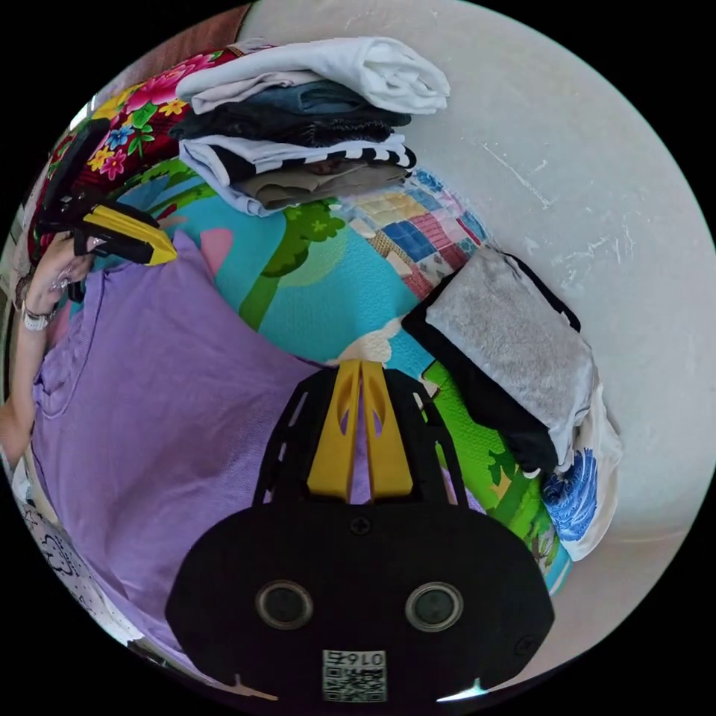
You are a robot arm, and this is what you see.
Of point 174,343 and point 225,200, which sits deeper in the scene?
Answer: point 225,200
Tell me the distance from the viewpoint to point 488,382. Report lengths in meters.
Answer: 0.206 metres
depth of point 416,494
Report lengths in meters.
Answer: 0.059 metres
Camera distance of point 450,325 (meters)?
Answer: 0.212 metres
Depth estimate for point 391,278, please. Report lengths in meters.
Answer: 0.262 metres
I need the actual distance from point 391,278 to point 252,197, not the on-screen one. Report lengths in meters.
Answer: 0.221 metres
